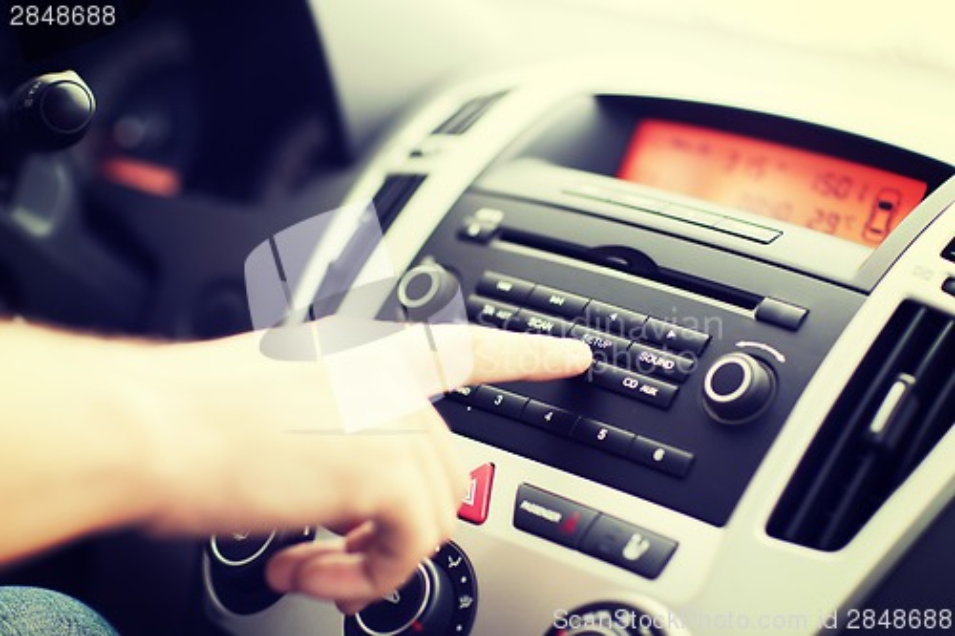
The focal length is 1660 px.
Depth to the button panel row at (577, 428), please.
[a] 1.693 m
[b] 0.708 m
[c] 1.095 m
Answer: [b]
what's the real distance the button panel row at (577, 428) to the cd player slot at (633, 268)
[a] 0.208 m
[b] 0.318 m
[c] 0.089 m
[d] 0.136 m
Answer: [c]
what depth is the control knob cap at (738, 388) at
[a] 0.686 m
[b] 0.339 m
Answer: [a]
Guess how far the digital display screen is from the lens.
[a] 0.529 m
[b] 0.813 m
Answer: [b]
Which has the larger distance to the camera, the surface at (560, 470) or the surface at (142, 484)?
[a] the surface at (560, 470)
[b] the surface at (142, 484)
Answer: [a]
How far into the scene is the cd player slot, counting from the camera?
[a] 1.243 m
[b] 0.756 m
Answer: [b]
